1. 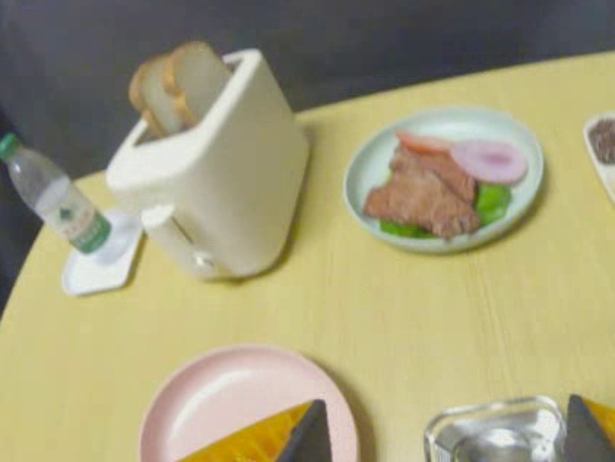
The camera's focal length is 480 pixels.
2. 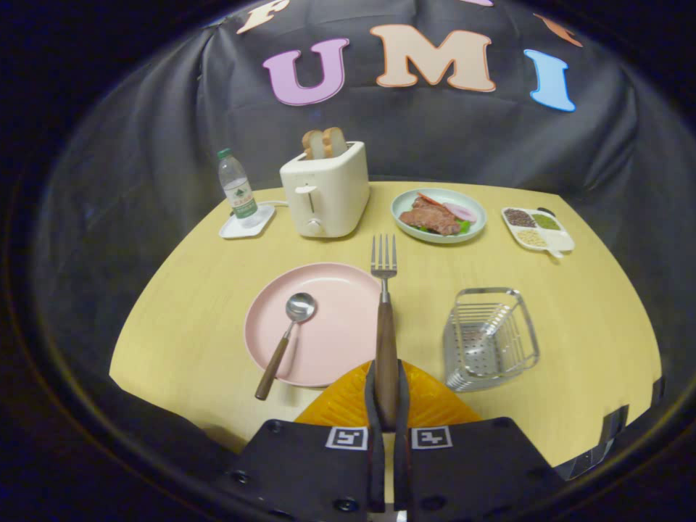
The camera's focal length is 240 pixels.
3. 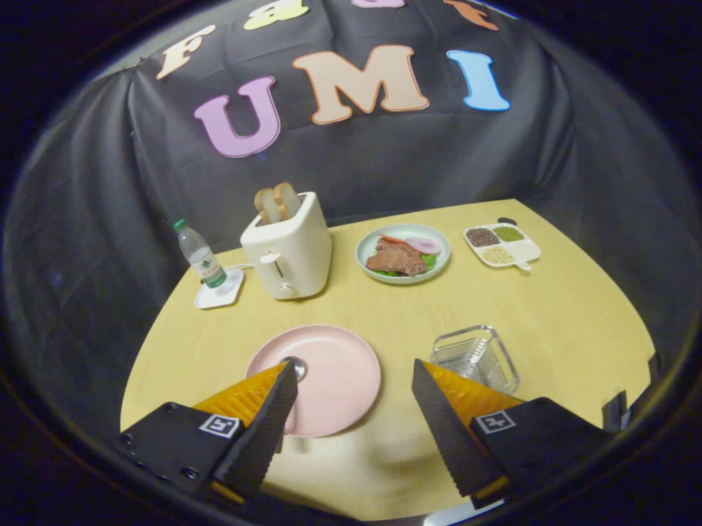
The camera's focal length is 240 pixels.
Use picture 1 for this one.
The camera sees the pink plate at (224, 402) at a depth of 41.3 cm.
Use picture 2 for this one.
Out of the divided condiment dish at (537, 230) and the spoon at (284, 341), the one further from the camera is the divided condiment dish.
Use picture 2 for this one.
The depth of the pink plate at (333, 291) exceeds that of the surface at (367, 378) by 25.3 cm.
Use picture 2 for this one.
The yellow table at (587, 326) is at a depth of 22.0 cm.
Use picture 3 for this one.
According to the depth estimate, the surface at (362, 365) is 32.4 cm from the camera.
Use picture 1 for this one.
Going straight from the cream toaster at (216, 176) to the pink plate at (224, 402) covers 23.1 cm.
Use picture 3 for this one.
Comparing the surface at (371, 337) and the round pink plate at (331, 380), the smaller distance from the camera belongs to the round pink plate at (331, 380).
